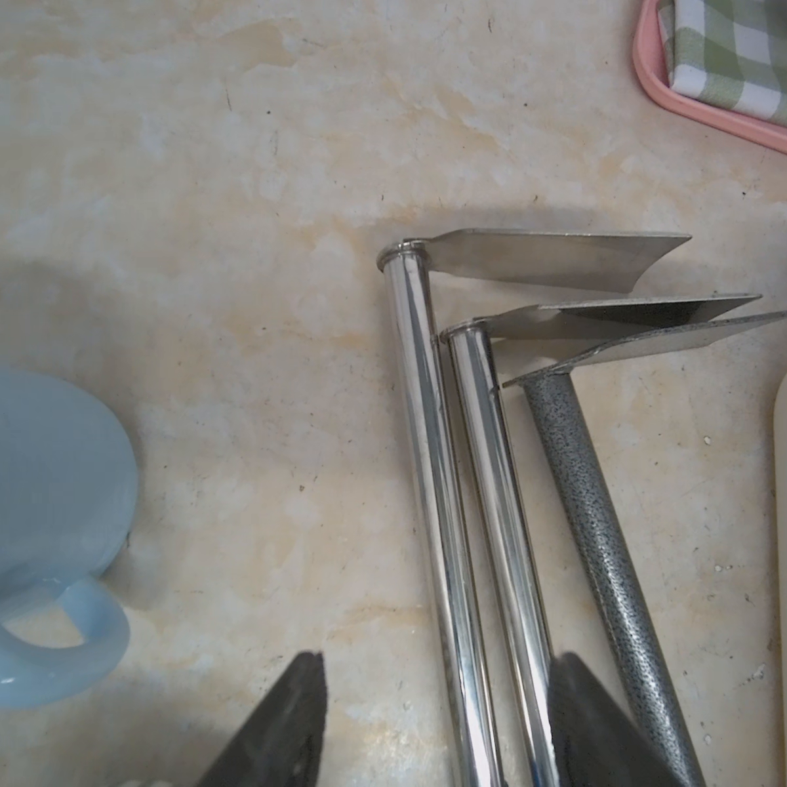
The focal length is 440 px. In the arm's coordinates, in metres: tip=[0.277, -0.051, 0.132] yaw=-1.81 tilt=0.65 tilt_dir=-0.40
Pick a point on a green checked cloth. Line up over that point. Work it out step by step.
Green checked cloth: at (739, 63)
Going straight down, the gripper lands at: (388, 563)
Offset right in the image ≈ 0.201 m
Offset up in the image ≈ 0.263 m
Image right, in the arm's axes = (cos(yaw), sin(yaw)) = (cos(-1.81), sin(-1.81)) = (-0.237, -0.972)
Image up, in the arm's axes = (-sin(yaw), cos(yaw)) = (0.972, -0.237)
Move = offset right × image right + offset up × image up = 0.201 × (-0.237, -0.972) + 0.263 × (0.972, -0.237) = (0.208, -0.258) m
New position = tip + move = (0.277, -0.051) + (0.208, -0.258) = (0.485, -0.309) m
Distance to move = √(0.208² + (-0.258)²) = 0.331 m
Already lined up (within 0.02 m)? 0.331 ≥ 0.02, so no
